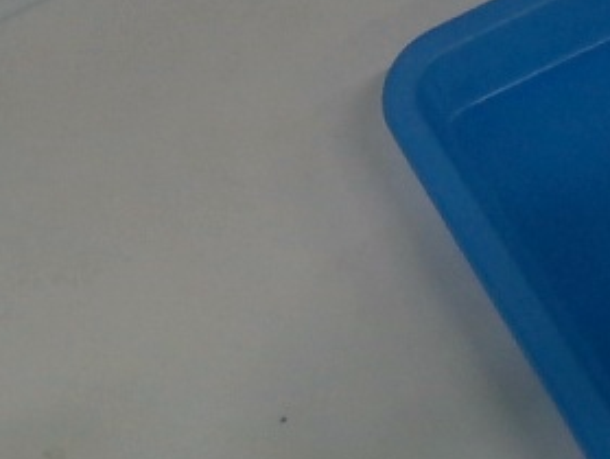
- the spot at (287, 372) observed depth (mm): 337
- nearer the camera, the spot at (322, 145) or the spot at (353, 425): spot at (353, 425)
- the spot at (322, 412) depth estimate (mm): 328
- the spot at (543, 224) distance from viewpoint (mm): 338
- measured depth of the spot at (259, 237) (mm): 366
